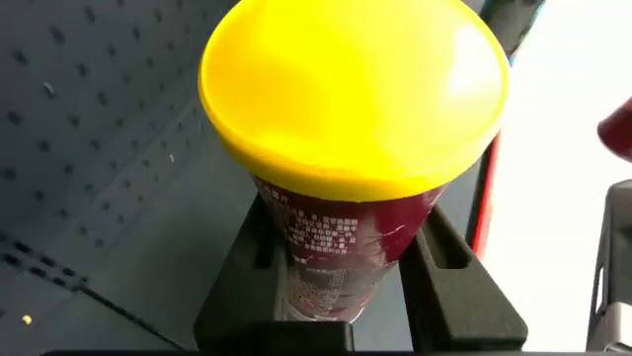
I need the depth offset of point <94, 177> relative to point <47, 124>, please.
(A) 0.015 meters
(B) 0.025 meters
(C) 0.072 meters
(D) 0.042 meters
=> D
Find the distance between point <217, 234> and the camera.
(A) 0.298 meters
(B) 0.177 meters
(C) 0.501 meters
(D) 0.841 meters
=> A
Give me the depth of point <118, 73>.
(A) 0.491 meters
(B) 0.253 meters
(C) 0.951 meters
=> B
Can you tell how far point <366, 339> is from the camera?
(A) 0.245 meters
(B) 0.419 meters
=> A
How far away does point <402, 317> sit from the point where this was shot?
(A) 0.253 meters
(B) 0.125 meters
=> A
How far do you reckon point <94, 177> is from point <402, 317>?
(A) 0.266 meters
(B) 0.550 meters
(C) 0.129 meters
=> A
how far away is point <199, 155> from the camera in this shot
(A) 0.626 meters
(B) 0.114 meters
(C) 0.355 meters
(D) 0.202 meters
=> C
